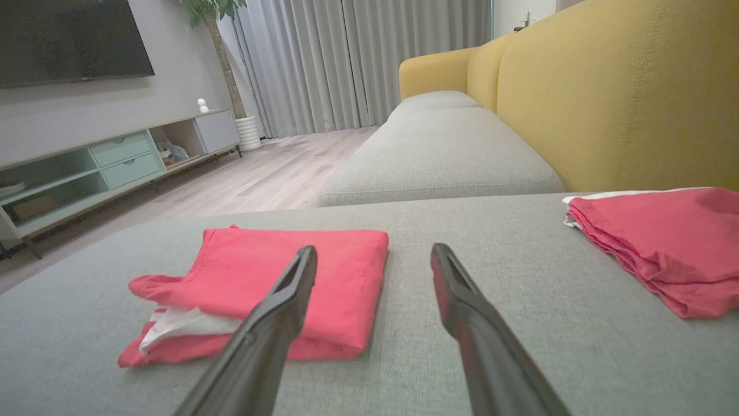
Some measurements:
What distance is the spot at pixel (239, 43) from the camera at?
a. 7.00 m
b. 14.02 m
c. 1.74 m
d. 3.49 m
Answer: d
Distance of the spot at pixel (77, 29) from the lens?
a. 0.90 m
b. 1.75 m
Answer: b
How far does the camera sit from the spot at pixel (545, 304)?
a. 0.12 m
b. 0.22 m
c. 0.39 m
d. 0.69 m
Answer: b
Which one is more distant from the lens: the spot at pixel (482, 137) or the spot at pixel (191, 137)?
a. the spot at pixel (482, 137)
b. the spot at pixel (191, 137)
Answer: b
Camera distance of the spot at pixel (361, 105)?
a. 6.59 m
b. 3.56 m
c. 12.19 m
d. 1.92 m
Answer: b
